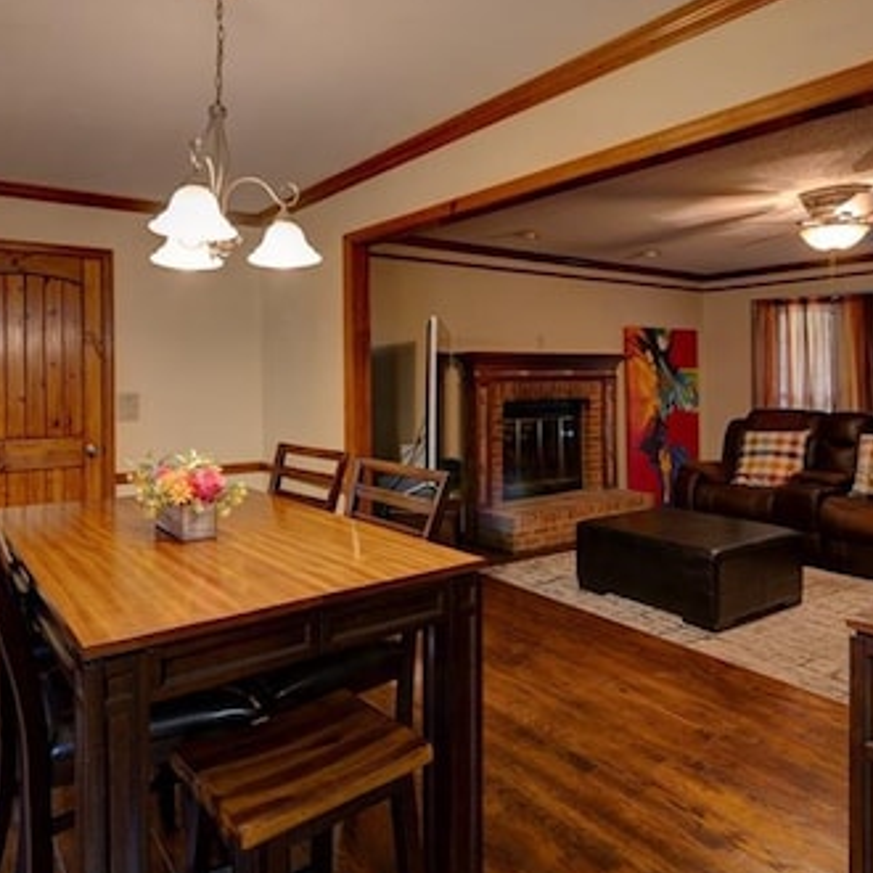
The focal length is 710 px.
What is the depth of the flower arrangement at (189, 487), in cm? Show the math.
Edge pixels: (131, 484), (247, 483)
True span ≈ 33.4 cm
Span in pixels = sqrt((247 - 131)^2 + (484 - 483)^2) = 116 px
Depth = focal length * true span / span in pixels = 710 * 33.4 / 116 = 204.4 cm
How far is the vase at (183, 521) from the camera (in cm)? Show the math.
Edge pixels: (155, 522), (217, 525)
True span ≈ 17.9 cm
Span in pixels = sqrt((217 - 155)^2 + (525 - 522)^2) = 62 px
Depth = focal length * true span / span in pixels = 710 * 17.9 / 62 = 205.0 cm
